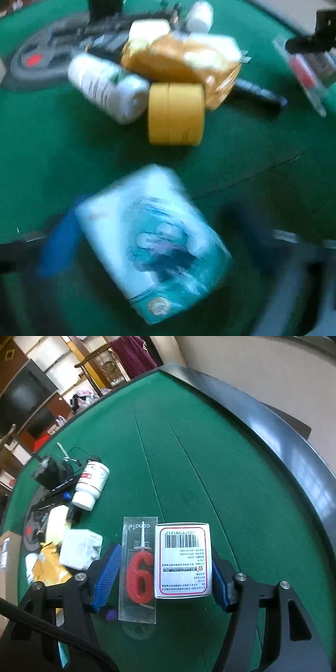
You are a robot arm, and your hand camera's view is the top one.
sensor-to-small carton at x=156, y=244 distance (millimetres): 81
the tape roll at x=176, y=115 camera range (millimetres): 114
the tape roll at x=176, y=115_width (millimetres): 34
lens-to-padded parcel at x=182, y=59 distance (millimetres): 126
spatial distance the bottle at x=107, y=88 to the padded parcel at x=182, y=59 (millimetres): 55
